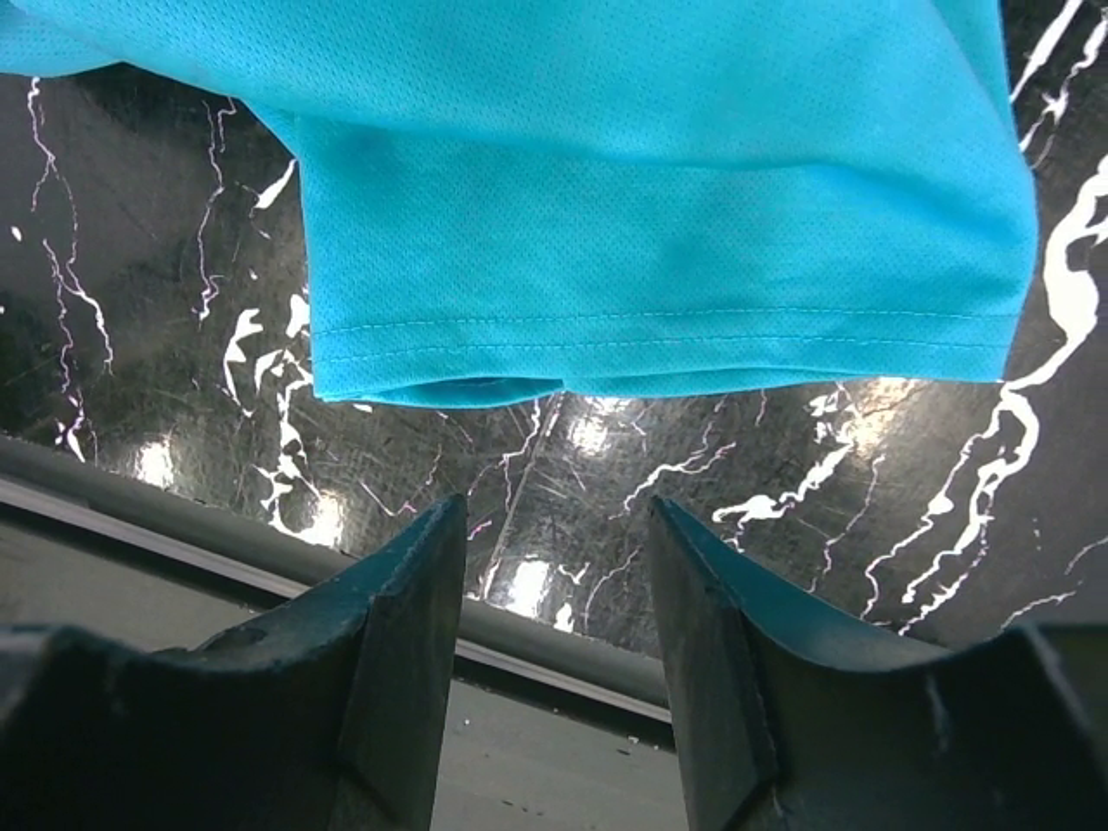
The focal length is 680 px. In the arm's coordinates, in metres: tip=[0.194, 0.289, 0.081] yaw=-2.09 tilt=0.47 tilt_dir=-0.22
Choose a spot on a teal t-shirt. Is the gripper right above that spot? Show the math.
Teal t-shirt: pixel (598, 198)
Where the gripper would land: (589, 391)
Error right in the image ≈ 0.003 m
Error up in the image ≈ 0.061 m
Image right, in the arm's axes = (cos(yaw), sin(yaw)) = (cos(-2.09), sin(-2.09)) = (-0.496, -0.868)
Image up, in the arm's axes = (-sin(yaw), cos(yaw)) = (0.868, -0.496)
Move = error right * image right + error up * image up = 0.003 * (-0.496, -0.868) + 0.061 * (0.868, -0.496) = (0.051, -0.033) m
Target = tip + move = (0.194, 0.289) + (0.051, -0.033) = (0.245, 0.256) m
Length of the move = sqrt(0.051^2 + (-0.033)^2) = 0.061 m
Lined up (within 0.02 m)? 0.061 >= 0.02, so no
